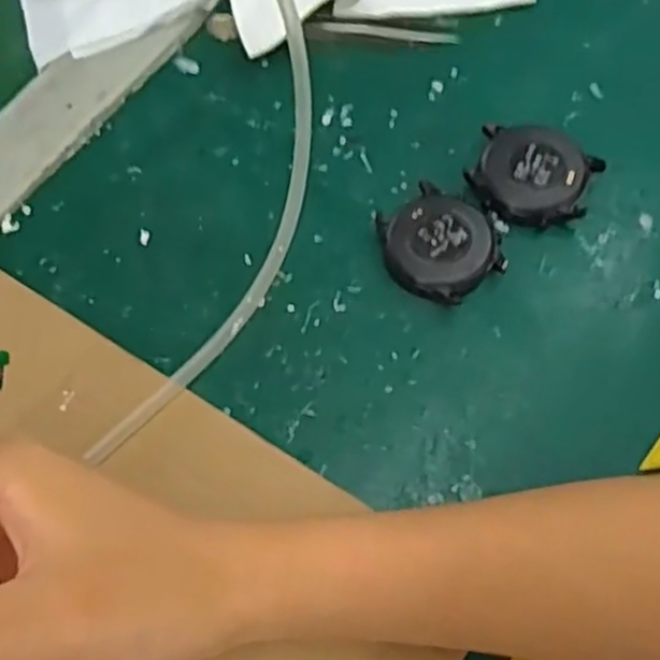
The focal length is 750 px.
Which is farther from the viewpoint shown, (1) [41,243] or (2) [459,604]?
(1) [41,243]

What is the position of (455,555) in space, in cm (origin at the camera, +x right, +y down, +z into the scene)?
(3.7, 6.6, 21.5)

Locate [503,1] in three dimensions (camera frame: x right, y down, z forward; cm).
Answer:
(8.1, -15.2, 39.4)

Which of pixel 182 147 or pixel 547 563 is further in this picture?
pixel 182 147

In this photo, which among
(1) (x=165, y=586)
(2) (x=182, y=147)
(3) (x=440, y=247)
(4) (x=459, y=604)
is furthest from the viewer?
(2) (x=182, y=147)

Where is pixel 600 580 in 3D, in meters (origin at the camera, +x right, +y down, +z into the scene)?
(0.078, 0.073, 0.214)

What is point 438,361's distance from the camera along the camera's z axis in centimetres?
31.2

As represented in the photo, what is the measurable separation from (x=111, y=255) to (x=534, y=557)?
21.8 centimetres

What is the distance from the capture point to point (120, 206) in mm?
343

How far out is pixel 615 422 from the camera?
0.299m

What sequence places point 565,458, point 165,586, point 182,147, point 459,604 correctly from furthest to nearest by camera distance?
point 182,147, point 565,458, point 459,604, point 165,586

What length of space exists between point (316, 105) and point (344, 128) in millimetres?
17

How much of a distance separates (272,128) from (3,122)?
125mm

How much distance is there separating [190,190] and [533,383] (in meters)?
0.171

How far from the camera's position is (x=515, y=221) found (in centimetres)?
33.8

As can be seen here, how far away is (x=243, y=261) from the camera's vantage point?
330 millimetres

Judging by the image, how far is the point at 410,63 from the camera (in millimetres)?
378

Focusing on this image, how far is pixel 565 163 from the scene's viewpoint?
0.339 meters

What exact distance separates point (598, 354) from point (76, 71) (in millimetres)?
270

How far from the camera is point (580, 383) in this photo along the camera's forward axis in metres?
0.308

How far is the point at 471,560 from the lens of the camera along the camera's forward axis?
21.5cm

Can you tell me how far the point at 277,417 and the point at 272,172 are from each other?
0.381ft

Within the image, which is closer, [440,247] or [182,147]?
[440,247]
